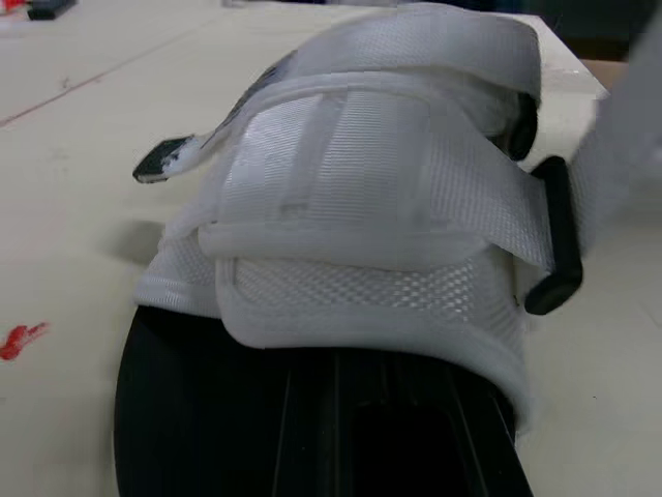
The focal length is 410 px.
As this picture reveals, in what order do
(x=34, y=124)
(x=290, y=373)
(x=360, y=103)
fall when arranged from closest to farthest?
(x=290, y=373), (x=360, y=103), (x=34, y=124)

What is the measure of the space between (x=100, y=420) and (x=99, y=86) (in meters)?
0.225

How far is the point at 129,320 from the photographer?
4.32 inches

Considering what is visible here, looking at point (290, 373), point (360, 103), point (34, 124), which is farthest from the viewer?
point (34, 124)

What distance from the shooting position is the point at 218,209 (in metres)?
0.082

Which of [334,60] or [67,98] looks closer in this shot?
[334,60]

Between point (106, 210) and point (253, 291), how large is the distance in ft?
0.355

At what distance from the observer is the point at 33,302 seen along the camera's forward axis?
115mm

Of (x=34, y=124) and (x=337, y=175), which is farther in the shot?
(x=34, y=124)

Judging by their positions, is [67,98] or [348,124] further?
[67,98]

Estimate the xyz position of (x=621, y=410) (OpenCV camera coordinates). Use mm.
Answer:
(70, 39, 98)

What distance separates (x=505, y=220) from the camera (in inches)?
2.83

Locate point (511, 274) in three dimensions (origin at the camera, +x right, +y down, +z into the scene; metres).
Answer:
(0.033, 0.005, 0.077)

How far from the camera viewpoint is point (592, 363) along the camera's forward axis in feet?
0.355

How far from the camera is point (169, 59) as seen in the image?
28.8 centimetres

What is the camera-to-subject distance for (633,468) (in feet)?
0.289

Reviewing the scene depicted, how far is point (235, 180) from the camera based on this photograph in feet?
0.265

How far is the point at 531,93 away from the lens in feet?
0.306

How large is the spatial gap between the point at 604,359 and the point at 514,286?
0.179 ft

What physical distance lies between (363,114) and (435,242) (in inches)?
1.26

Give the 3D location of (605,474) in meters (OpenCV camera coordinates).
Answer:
(0.058, 0.048, 0.087)

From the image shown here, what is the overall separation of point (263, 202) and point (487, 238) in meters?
0.041

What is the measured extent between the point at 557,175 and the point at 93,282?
0.423ft
